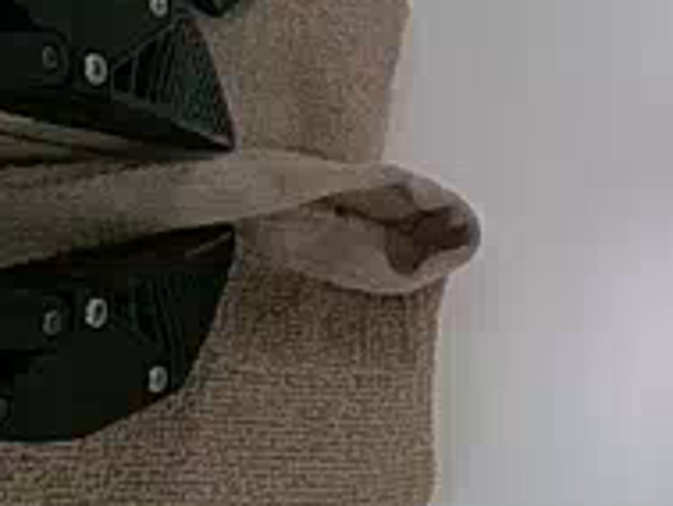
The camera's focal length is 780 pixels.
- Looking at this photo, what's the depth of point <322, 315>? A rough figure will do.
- About 11 inches from the camera.
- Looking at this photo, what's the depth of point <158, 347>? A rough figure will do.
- About 7 inches from the camera.
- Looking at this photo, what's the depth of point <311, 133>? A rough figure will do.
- About 12 inches from the camera.
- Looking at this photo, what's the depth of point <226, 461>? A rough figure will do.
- About 10 inches from the camera.
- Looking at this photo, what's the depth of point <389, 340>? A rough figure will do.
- About 11 inches from the camera.
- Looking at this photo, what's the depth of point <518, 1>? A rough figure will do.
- About 15 inches from the camera.
